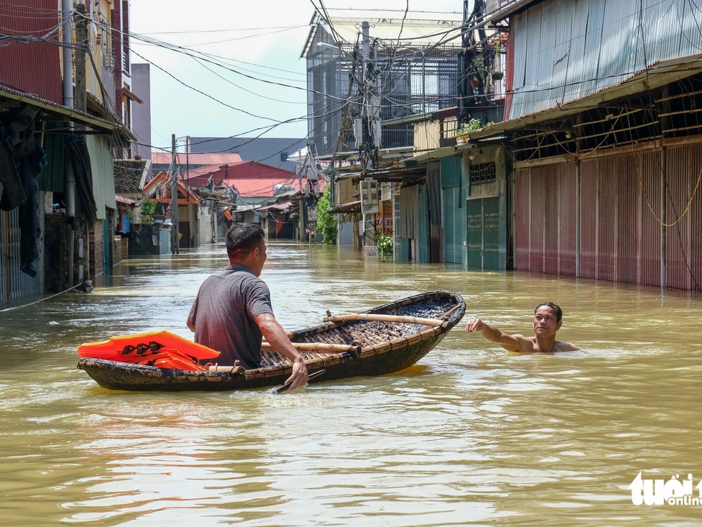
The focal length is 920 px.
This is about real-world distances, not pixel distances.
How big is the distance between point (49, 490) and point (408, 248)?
32161mm

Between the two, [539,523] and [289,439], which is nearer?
[539,523]

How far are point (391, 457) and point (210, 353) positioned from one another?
253 centimetres

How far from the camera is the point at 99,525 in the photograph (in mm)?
4301

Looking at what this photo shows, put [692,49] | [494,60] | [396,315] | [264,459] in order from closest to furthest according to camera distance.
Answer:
[264,459] < [396,315] < [692,49] < [494,60]

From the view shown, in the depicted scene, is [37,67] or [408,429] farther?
[37,67]

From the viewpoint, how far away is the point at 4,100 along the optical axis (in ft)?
47.3

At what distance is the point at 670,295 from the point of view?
16.5 metres

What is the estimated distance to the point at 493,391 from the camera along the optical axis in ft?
25.9

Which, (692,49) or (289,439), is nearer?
(289,439)

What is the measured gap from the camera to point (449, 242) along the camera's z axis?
103ft

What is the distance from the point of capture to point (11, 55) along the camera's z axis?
55.9ft

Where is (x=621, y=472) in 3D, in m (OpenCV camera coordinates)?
(1.50, 1.16, 5.07)

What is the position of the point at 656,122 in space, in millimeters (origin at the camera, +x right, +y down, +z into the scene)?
(5851, -2699, 17500)

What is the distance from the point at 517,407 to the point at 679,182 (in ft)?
37.4

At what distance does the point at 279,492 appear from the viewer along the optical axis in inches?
190

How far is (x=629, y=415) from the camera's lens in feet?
22.0

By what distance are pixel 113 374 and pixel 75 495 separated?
271 cm

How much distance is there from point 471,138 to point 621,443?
20.0 m

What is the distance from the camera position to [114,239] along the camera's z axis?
3512 centimetres

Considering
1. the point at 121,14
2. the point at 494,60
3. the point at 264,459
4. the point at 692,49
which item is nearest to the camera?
the point at 264,459

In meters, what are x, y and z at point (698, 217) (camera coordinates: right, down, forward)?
(6.28, -0.83, 16.48)

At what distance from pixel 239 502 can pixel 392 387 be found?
145 inches
